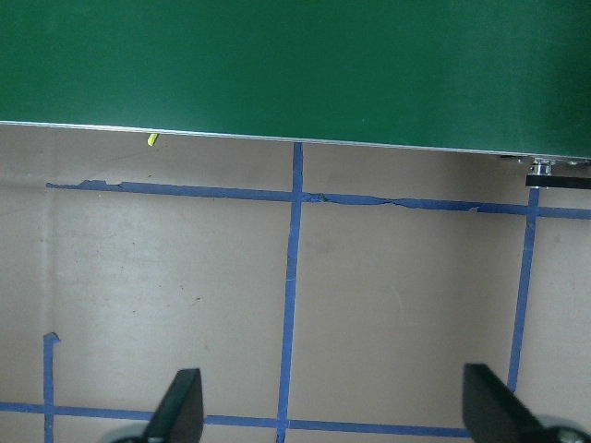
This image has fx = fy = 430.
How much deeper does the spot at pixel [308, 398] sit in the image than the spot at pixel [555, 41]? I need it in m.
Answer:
about 0.101 m
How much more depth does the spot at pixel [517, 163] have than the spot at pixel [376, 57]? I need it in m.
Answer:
about 0.077 m
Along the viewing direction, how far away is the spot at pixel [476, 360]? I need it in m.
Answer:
about 0.450 m
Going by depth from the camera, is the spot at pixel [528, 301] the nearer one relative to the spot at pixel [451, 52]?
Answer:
no
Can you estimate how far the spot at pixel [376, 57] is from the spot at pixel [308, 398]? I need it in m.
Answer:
about 0.343 m
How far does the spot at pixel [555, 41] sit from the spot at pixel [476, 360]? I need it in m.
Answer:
about 0.313 m
